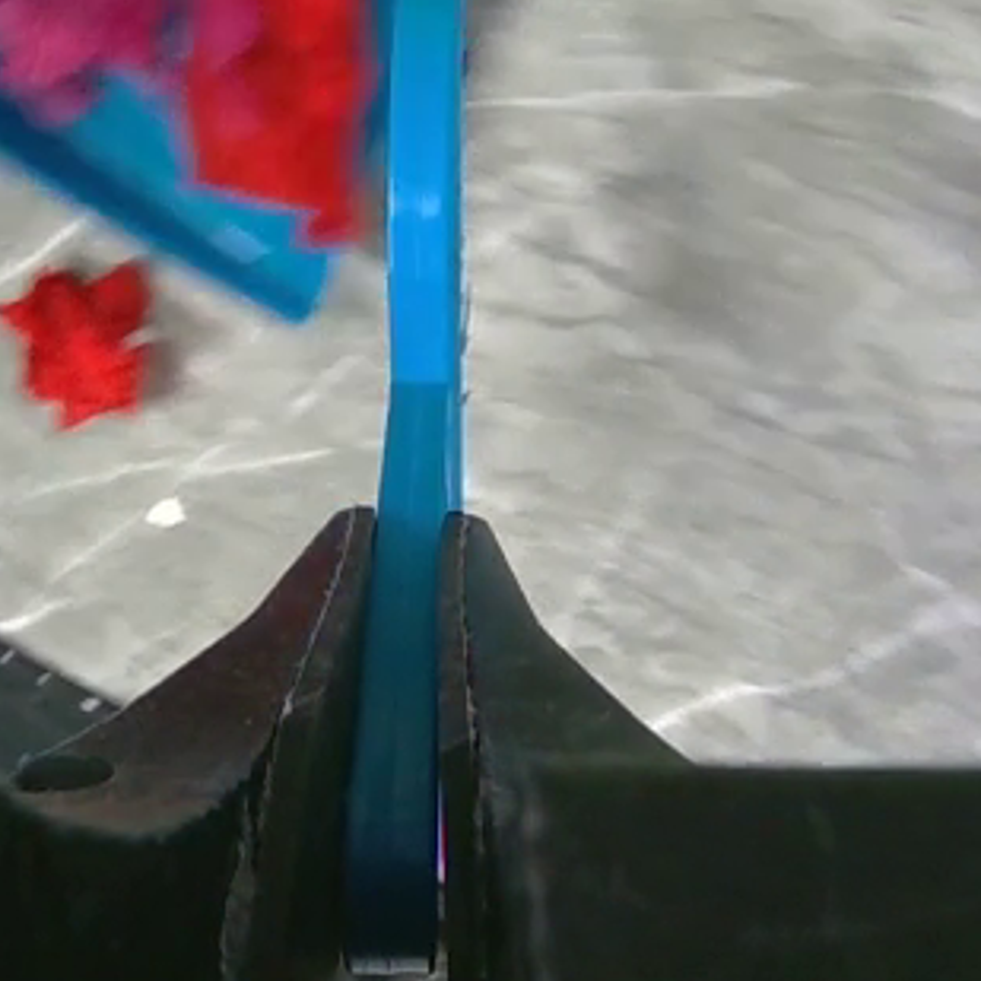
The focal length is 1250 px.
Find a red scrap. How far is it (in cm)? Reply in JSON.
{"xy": [80, 322], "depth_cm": 32.0}
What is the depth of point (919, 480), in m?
0.324
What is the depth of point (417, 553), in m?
0.124
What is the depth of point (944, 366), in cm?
31.1
